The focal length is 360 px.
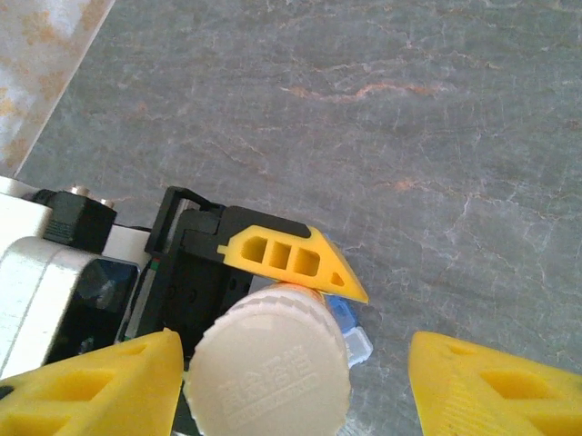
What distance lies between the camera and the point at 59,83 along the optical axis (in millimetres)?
622

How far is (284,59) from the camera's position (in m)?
0.43

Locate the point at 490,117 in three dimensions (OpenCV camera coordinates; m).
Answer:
(0.186, -0.093, 0.335)

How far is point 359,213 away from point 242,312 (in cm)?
29.1

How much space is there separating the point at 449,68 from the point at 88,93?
1.706ft

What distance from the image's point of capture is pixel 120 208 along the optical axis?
0.49 metres

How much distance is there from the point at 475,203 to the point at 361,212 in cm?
10.7

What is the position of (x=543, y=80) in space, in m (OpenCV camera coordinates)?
(0.228, -0.124, 0.323)

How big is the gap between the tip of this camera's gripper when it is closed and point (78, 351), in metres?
0.07

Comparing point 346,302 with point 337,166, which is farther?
point 337,166

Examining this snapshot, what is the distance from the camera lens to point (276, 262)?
0.495 feet

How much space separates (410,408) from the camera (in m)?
0.33

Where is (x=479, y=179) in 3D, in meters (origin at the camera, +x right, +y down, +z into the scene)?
(0.173, -0.033, 0.331)

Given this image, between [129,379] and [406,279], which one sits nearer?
[129,379]

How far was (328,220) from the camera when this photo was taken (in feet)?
1.25

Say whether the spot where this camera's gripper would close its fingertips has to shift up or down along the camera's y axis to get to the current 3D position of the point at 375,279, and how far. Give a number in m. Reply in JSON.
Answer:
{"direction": "down", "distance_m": 0.029}

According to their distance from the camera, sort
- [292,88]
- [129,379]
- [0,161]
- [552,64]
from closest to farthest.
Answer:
[129,379] → [552,64] → [292,88] → [0,161]

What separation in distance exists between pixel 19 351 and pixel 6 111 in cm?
69.1

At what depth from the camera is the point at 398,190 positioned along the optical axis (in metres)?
0.36

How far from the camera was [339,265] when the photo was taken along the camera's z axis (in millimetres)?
148

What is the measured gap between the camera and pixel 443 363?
2.92 inches

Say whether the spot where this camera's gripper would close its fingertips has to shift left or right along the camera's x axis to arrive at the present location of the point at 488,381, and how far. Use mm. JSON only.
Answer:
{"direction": "right", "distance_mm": 38}

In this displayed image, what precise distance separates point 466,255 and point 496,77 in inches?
6.83

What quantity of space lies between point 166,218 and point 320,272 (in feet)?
0.25

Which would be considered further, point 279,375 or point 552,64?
point 552,64

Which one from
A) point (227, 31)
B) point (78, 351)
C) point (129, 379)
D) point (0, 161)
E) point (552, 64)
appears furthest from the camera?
point (0, 161)

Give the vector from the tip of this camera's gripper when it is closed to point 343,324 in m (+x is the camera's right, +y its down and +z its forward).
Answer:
(0.046, 0.069, 0.243)
